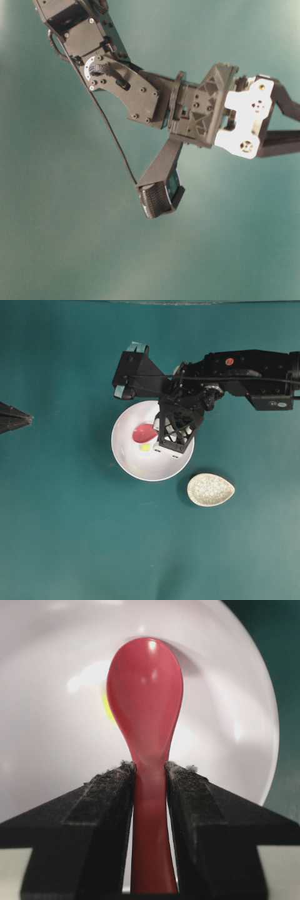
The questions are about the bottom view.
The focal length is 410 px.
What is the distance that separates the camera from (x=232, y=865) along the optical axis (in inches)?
2.98

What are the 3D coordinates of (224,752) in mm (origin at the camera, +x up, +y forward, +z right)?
(-1, 211, 39)

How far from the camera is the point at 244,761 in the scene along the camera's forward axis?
19.5cm

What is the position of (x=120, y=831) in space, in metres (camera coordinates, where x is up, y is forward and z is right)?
(-0.024, 0.118, -0.009)

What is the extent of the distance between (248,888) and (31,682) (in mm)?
174

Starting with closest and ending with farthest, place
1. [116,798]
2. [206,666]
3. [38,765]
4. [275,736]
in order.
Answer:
[116,798]
[275,736]
[206,666]
[38,765]

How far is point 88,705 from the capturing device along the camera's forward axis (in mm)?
229

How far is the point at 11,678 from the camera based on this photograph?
209mm

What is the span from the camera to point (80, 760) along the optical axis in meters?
0.238

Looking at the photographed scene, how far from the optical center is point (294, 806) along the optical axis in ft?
0.792

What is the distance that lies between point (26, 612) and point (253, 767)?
12.5 centimetres

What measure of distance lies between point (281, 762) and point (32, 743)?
0.143 meters

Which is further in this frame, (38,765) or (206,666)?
(38,765)

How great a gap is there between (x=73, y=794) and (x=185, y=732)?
12.6 centimetres

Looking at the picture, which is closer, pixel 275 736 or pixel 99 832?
pixel 99 832

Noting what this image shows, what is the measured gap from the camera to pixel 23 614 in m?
0.186

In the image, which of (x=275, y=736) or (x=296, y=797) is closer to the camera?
(x=275, y=736)

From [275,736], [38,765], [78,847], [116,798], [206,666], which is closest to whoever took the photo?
[78,847]

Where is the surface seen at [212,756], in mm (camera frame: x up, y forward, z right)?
(-3, 218, 34)

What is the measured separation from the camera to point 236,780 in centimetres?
19.9

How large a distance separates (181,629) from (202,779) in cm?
9.0

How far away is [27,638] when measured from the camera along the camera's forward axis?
19.9 centimetres
